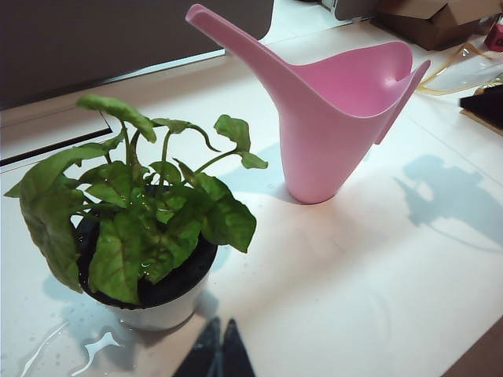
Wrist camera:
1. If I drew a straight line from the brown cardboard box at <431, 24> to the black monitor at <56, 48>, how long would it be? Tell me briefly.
32.9 inches or so.
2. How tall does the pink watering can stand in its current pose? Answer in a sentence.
It stands 11.3 inches high.
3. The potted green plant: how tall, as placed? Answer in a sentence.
It stands 10.7 inches high.
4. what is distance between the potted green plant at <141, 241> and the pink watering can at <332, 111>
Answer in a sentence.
It comes to 9.6 inches.
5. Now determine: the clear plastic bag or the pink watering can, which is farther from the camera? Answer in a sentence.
That would be the clear plastic bag.
